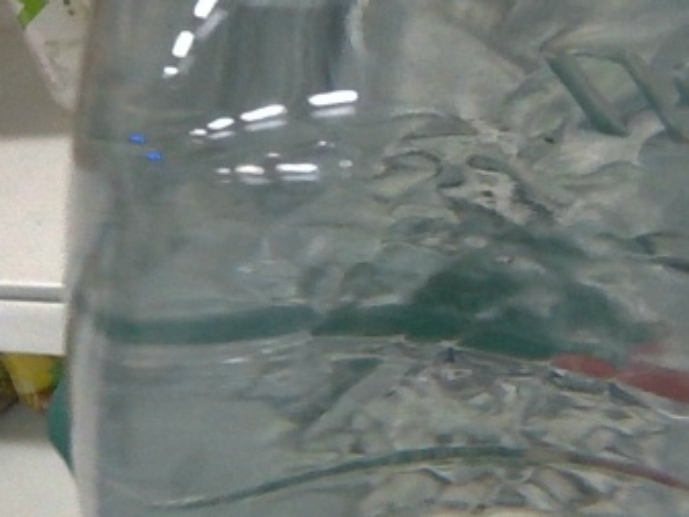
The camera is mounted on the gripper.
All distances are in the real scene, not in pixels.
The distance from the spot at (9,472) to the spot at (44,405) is 62mm.
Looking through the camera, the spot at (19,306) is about 392mm away.
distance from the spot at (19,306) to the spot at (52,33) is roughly 199mm
